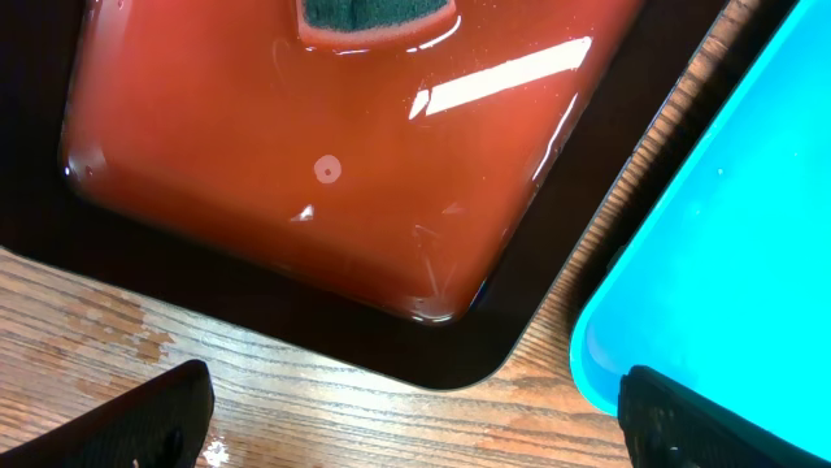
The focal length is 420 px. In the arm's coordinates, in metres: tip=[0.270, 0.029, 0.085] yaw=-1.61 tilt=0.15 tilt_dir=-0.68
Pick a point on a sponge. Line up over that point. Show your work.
Sponge: pixel (339, 24)
Going straight down, the gripper lands at: (397, 245)
Offset right in the image ≈ -0.020 m
Offset up in the image ≈ 0.084 m
Image right, in the arm's axes = (cos(yaw), sin(yaw)) = (cos(-1.61), sin(-1.61)) = (-0.039, -0.999)
Image up, in the arm's axes = (-sin(yaw), cos(yaw)) = (0.999, -0.039)
Move = offset right × image right + offset up × image up = -0.020 × (-0.039, -0.999) + 0.084 × (0.999, -0.039) = (0.085, 0.017) m
New position = tip + move = (0.270, 0.029) + (0.085, 0.017) = (0.355, 0.046) m
Distance to move = √(0.085² + 0.017²) = 0.087 m
Lined up already (within 0.02 m)? 0.087 ≥ 0.02, so no
